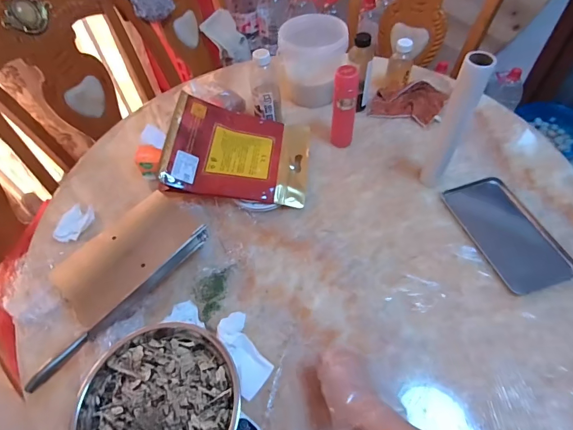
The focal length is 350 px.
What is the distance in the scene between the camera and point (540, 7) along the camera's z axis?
1.556m

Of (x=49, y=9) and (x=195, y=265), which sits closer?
(x=195, y=265)

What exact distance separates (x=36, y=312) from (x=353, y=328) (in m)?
0.610

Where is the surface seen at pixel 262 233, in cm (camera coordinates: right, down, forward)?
(-5.4, 4.1, 78.4)

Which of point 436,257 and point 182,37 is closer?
point 436,257

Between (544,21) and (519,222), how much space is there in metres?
1.369

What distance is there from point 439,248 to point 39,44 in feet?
3.965

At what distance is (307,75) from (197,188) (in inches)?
18.05

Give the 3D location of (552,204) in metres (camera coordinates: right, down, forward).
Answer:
(0.595, -0.024, 0.797)

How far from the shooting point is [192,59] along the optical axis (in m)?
1.463

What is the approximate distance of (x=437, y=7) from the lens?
114.5cm

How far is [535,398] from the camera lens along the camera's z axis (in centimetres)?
58.3

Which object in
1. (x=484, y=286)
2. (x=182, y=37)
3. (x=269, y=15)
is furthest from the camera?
(x=269, y=15)

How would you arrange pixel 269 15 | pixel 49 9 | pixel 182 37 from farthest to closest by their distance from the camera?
pixel 269 15 → pixel 182 37 → pixel 49 9

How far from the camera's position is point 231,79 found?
45.67 inches

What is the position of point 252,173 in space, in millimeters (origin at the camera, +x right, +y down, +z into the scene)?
(-80, -96, 824)

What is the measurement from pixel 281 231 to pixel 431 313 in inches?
13.51

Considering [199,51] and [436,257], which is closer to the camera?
[436,257]

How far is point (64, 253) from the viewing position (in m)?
0.777

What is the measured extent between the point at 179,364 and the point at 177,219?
0.346m

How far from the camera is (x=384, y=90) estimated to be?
99.6cm

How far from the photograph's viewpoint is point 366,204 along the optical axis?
0.817m

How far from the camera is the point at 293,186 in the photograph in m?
0.813
